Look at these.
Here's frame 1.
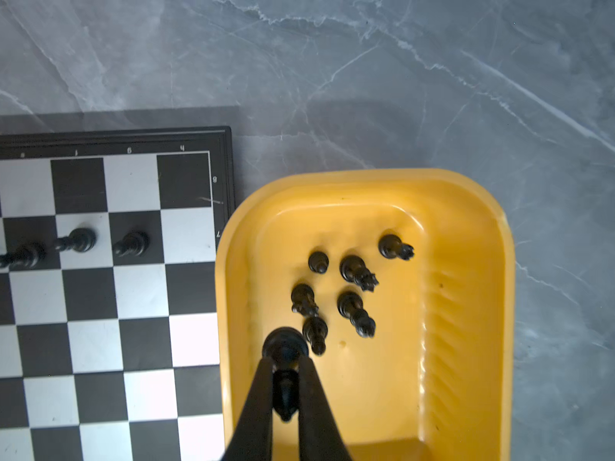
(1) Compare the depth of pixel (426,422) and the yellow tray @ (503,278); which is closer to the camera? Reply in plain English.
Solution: Of pixel (426,422) and the yellow tray @ (503,278), nearest the camera position is the yellow tray @ (503,278).
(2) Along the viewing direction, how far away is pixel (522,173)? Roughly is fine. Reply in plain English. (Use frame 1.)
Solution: The camera sees pixel (522,173) at a depth of 0.22 metres.
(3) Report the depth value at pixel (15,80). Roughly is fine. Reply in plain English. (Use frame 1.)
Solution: The camera depth at pixel (15,80) is 0.17 metres.
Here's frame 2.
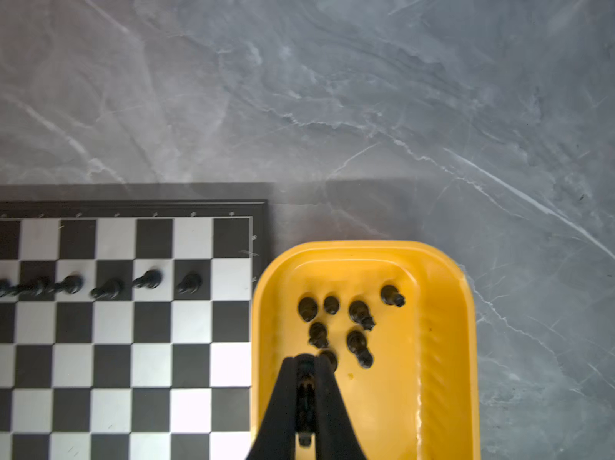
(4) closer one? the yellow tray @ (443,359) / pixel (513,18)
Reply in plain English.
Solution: In the depth comparison of the yellow tray @ (443,359) and pixel (513,18), the closer one is the yellow tray @ (443,359).
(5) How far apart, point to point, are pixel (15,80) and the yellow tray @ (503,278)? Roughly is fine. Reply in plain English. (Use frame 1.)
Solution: The segment joining pixel (15,80) and the yellow tray @ (503,278) has a length of 0.35 metres.
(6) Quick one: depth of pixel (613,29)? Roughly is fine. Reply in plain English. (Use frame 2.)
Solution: Pixel (613,29) sits 0.27 metres from the camera.
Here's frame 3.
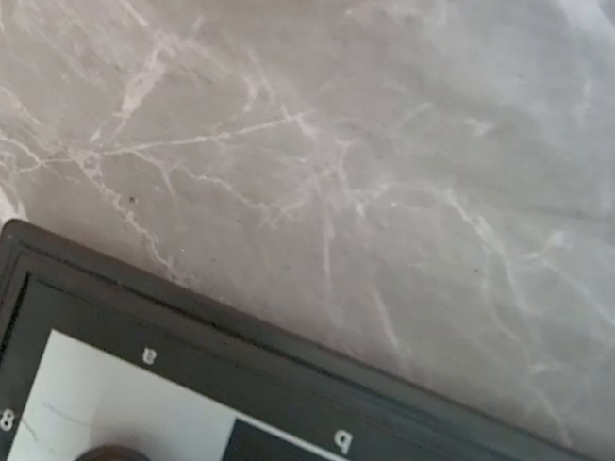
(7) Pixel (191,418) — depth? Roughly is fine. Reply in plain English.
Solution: The camera is separated from pixel (191,418) by 0.11 metres.
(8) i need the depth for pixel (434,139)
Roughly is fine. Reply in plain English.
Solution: The distance from the camera to pixel (434,139) comes out to 0.14 metres.
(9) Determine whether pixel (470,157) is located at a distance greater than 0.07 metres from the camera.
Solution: yes
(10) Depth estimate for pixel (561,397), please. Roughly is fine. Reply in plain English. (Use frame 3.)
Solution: The distance from the camera to pixel (561,397) is 0.14 metres.
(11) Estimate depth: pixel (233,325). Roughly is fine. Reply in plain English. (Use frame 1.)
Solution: The distance from the camera to pixel (233,325) comes out to 0.15 metres.
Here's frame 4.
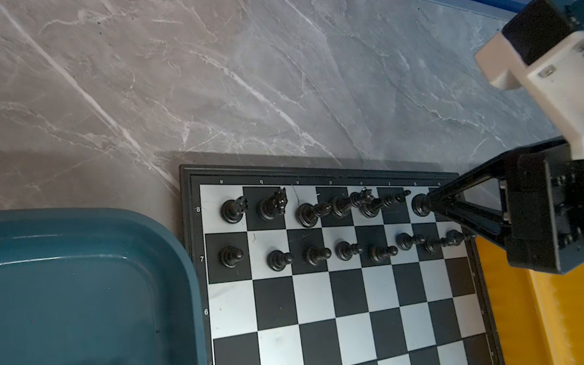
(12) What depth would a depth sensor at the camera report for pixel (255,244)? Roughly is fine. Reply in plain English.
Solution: The z-distance from the camera to pixel (255,244) is 0.26 metres.
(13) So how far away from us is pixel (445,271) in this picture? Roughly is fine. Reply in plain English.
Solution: The camera sees pixel (445,271) at a depth of 0.36 metres.
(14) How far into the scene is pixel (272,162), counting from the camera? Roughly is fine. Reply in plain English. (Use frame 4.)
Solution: Pixel (272,162) is at a depth of 0.31 metres.
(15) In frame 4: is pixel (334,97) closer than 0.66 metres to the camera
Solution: yes
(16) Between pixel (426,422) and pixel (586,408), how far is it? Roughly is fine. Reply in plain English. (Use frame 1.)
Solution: Pixel (586,408) and pixel (426,422) sit about 0.14 metres from each other.
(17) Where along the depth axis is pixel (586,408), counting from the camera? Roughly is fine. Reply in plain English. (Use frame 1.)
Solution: Measured from the camera, pixel (586,408) is 0.25 metres away.
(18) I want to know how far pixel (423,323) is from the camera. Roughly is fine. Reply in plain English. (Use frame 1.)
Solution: The distance from the camera to pixel (423,323) is 0.22 metres.
